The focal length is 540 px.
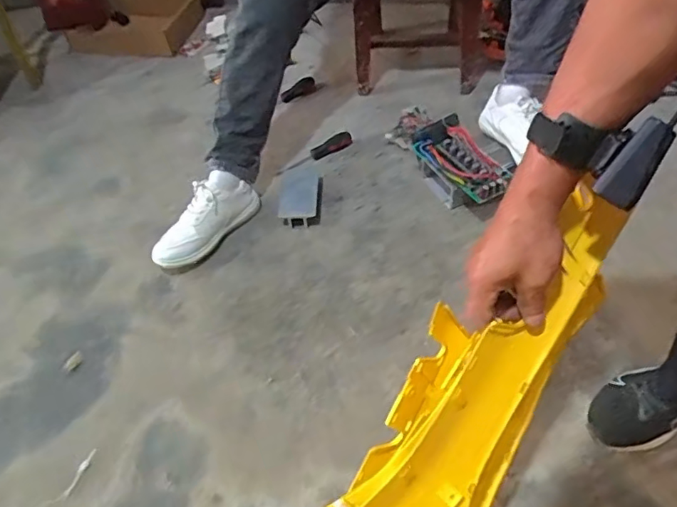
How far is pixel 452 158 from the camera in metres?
1.08

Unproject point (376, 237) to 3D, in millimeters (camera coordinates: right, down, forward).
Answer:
(76, -32, 1083)

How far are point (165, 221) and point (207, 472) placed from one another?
0.57m

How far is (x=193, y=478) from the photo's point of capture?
2.595 ft

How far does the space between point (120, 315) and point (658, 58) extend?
3.022 ft

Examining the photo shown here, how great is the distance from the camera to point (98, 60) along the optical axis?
1.57 m

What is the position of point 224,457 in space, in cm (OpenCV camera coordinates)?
(-17.2, 30.7, 81.2)

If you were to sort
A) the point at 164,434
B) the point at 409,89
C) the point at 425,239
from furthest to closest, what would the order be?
1. the point at 409,89
2. the point at 425,239
3. the point at 164,434

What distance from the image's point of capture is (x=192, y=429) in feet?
2.78

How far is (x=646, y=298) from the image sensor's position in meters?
0.94

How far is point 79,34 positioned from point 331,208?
106.3 cm

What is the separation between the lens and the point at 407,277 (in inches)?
39.98

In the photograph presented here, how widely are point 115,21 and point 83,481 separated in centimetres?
147.8

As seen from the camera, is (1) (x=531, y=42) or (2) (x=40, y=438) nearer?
(2) (x=40, y=438)

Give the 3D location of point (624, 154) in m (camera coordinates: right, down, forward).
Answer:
(0.220, -0.076, 0.415)

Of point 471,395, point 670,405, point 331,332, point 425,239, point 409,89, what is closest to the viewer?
point 471,395

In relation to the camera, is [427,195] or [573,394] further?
[427,195]

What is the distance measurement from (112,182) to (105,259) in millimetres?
237

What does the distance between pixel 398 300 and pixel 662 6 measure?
0.68 metres

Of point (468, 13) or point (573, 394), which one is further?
point (468, 13)

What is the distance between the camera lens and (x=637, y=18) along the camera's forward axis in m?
0.37

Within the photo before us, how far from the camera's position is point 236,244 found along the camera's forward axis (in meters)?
1.07

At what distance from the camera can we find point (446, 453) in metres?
0.51
